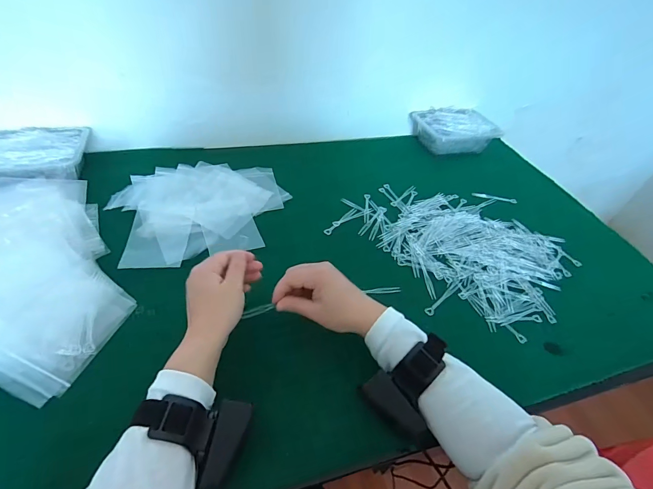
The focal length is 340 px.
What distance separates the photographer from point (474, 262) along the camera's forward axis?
533 millimetres

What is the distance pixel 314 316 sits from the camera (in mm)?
381

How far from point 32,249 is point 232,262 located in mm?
234

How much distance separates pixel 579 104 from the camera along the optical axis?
136.8cm

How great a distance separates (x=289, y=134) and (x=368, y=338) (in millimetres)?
751

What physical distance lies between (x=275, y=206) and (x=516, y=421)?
43.5 cm

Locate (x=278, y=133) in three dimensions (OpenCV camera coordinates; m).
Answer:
(-0.136, -0.316, 0.968)

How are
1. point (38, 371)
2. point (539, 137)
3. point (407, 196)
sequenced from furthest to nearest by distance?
point (539, 137)
point (407, 196)
point (38, 371)

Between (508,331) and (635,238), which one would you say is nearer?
(508,331)

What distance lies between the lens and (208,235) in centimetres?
51.5

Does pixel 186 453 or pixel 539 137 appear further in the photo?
pixel 539 137

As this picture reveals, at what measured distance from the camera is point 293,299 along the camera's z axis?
0.394 m

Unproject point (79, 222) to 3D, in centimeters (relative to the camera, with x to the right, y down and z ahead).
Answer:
(-33.6, -3.1, 46.4)

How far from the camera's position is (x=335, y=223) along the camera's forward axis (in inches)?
22.49

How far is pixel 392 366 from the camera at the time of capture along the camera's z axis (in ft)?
1.194

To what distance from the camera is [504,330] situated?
454 millimetres

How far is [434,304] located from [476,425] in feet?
0.597

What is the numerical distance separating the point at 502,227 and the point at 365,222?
0.798ft

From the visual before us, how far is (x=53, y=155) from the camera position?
540 mm

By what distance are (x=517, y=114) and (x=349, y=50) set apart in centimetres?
107.1

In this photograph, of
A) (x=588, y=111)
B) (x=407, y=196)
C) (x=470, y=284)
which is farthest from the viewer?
(x=588, y=111)

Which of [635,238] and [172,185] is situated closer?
[172,185]

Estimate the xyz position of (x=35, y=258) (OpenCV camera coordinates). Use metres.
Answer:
(-0.336, 0.017, 0.394)
